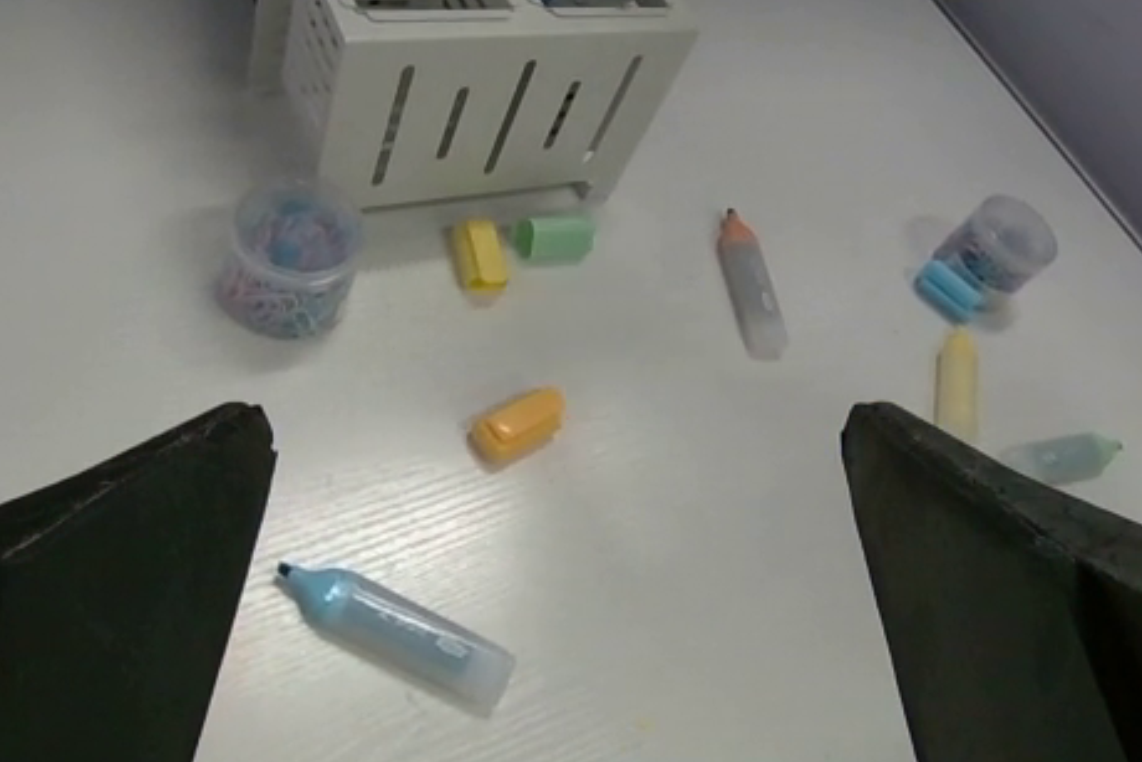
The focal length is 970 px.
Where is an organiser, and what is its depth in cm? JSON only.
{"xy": [433, 83], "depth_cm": 43.5}
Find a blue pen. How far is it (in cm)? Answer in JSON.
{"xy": [346, 604], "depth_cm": 38.3}
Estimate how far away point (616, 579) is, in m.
0.45
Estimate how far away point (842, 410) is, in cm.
55.6
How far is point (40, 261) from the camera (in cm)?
43.0
